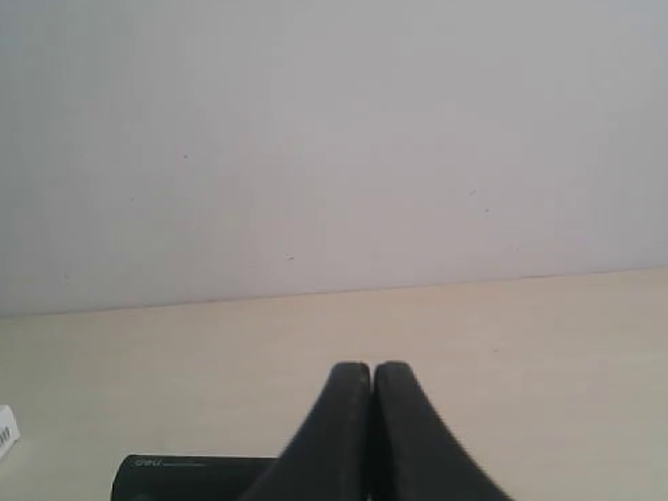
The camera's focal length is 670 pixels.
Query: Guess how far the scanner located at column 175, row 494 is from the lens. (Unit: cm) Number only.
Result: 35.2
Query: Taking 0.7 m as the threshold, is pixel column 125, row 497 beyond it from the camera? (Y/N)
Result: N
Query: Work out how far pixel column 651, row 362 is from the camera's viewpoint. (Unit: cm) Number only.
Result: 53.1
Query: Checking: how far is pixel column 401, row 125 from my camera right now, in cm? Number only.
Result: 64.8
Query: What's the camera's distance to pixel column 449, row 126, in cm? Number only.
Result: 64.6
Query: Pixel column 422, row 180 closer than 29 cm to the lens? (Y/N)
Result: N
